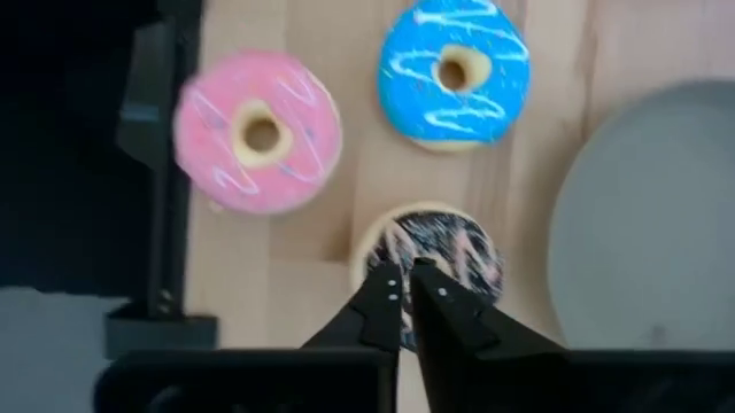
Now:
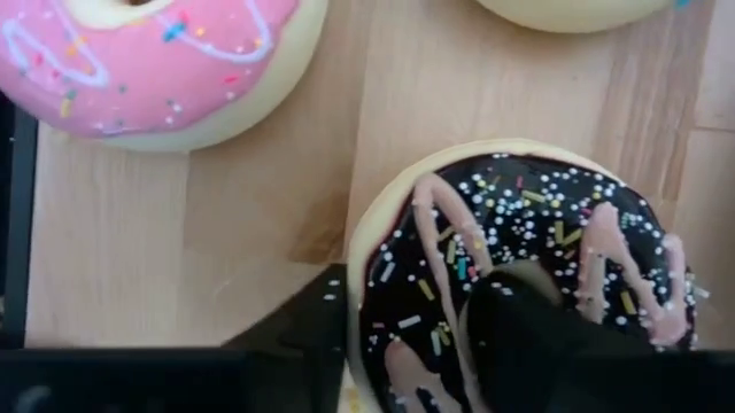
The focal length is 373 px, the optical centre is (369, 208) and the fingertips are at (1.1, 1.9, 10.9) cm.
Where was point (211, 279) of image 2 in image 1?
[283, 272]
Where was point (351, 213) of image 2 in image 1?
[353, 238]
